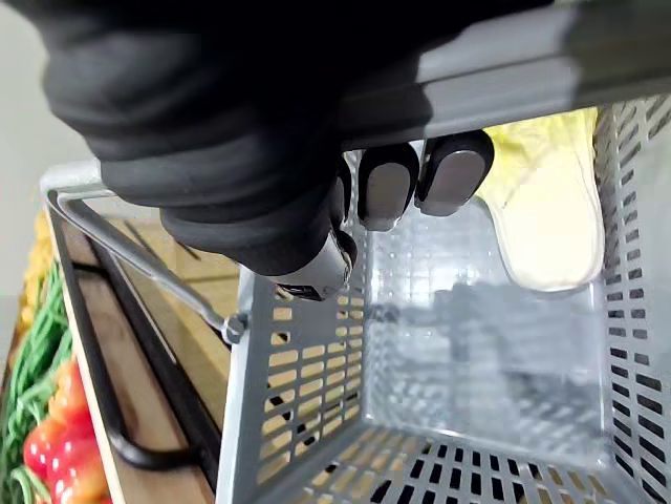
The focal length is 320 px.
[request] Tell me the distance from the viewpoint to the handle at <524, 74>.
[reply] Around 2.3 in.
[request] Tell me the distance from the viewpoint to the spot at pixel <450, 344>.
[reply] Around 11.8 in.
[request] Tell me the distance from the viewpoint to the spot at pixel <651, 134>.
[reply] Around 7.1 in.
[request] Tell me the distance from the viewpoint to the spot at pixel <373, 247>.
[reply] Around 13.1 in.
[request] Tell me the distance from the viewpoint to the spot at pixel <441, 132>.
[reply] Around 2.8 in.
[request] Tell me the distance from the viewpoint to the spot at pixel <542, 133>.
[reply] Around 9.7 in.
